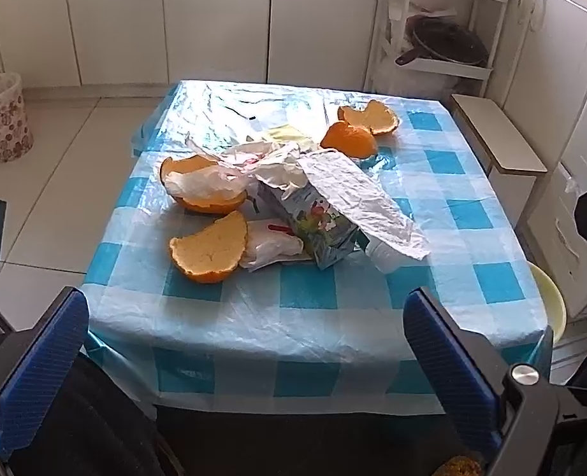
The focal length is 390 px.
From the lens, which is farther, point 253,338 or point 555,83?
point 555,83

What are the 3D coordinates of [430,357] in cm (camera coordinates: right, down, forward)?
(3.9, 3.4, 10.2)

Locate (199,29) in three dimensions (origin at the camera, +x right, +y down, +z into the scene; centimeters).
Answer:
(-31.2, -70.8, 117.3)

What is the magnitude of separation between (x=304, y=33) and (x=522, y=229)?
948 mm

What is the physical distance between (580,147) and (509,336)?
0.693 meters

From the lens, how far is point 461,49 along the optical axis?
1091 mm

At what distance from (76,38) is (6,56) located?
1.139 feet

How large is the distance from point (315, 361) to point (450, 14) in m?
1.290

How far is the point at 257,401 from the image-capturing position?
347 mm

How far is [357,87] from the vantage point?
1381mm

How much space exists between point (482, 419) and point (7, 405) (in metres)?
0.100

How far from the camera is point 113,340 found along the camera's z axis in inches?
12.51

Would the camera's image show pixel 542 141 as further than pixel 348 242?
Yes

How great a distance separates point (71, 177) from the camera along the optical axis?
1053mm

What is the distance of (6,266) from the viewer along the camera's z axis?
80.3 cm

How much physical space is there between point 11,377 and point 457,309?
387 mm

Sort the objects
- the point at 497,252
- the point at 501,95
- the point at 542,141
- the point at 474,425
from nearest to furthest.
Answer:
the point at 474,425 < the point at 497,252 < the point at 542,141 < the point at 501,95

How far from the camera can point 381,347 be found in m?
0.342

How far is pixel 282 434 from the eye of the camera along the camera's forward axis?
66.4 centimetres

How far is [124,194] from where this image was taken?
43.9 cm

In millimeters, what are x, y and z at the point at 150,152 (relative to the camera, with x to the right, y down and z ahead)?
(-194, -114, 497)

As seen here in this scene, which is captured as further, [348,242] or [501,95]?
[501,95]

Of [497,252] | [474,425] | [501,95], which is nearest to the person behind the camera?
[474,425]
